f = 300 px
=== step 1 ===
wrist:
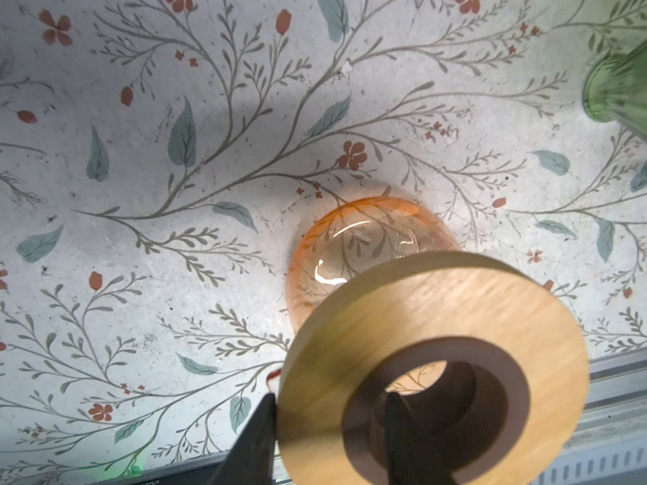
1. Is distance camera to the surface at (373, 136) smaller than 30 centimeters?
yep
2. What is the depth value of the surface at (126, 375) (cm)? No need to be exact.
It's roughly 20 centimeters from the lens.
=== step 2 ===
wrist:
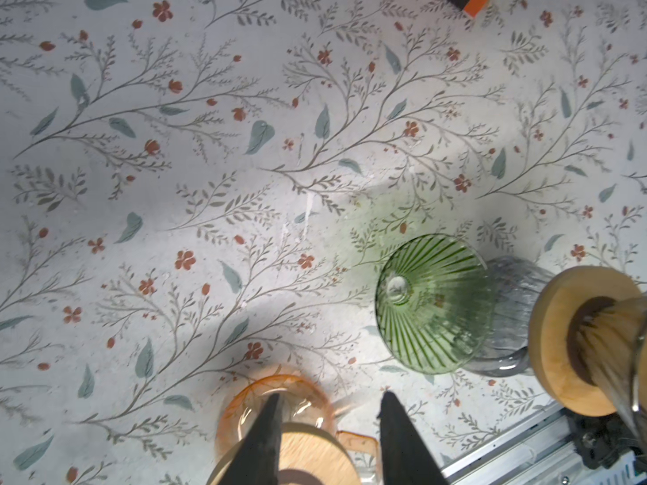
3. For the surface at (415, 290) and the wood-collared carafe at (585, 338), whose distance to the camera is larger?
The more distant is the surface at (415, 290).
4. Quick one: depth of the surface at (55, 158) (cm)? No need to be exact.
It's about 24 centimeters away.
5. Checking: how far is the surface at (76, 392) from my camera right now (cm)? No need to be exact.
About 25 centimeters from the camera.
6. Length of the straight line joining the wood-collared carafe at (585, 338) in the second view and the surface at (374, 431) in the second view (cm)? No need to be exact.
Approximately 19 centimeters.
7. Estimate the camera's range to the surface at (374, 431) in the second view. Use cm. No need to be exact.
29 centimeters.
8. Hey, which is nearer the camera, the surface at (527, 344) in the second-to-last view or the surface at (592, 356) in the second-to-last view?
Closer: the surface at (527, 344) in the second-to-last view
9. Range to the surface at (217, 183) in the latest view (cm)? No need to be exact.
27 centimeters or so.
